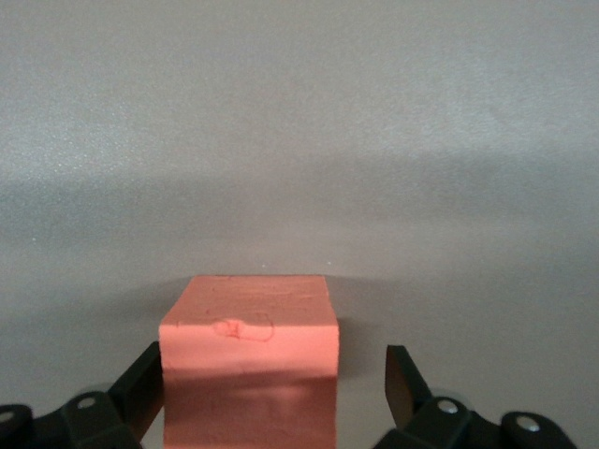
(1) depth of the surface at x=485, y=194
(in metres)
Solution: 0.169 metres.
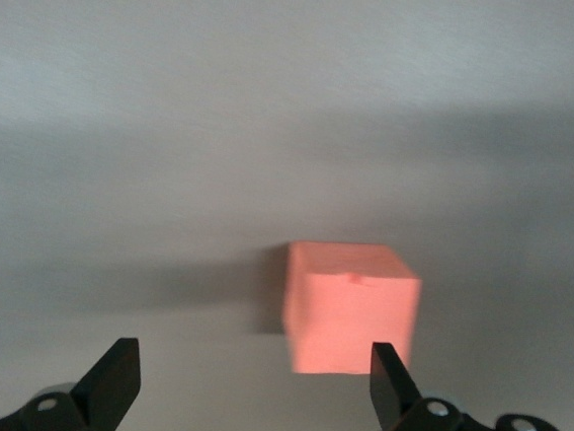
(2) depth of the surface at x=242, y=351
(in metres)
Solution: 0.273 metres.
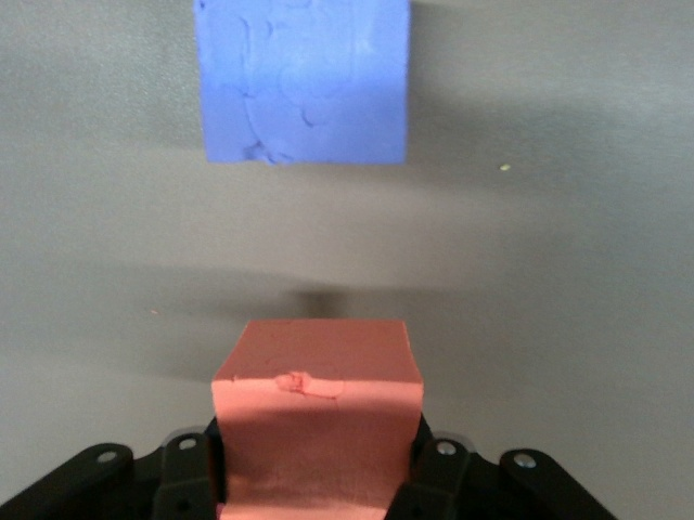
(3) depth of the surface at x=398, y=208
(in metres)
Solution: 0.195 metres.
